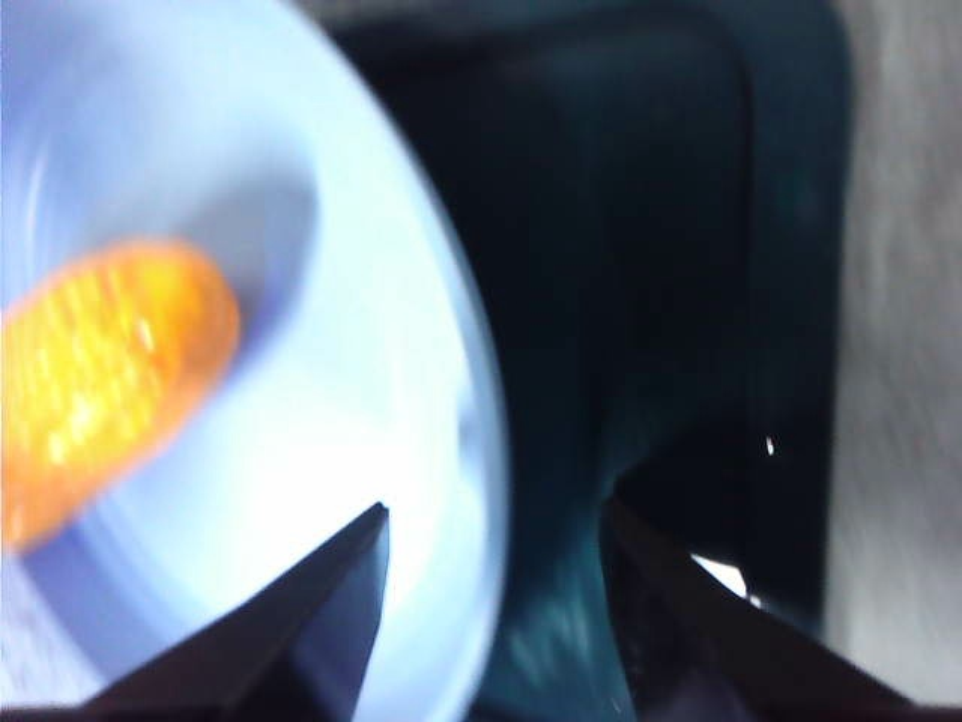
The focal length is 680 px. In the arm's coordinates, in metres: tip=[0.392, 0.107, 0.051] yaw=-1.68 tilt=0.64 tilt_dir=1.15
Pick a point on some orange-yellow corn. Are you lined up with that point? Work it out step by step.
Orange-yellow corn: at (114, 349)
Spot straight below the gripper: (538, 497)
Offset right in the picture ≈ -0.069 m
Offset up in the picture ≈ 0.028 m
Picture right, in the arm's axes = (cos(yaw), sin(yaw)) = (cos(-1.68), sin(-1.68)) = (-0.109, -0.994)
Picture up, in the arm's axes = (-sin(yaw), cos(yaw)) = (0.994, -0.109)
Move = offset right · picture right + offset up · picture up = -0.069 · (-0.109, -0.994) + 0.028 · (0.994, -0.109) = (0.035, 0.066) m
Target = tip + move = (0.392, 0.107) + (0.035, 0.066) = (0.427, 0.173) m
Length of the move = √(0.035² + 0.066²) = 0.075 m
Lined up (within 0.02 m)? 0.075 ≥ 0.02, so no
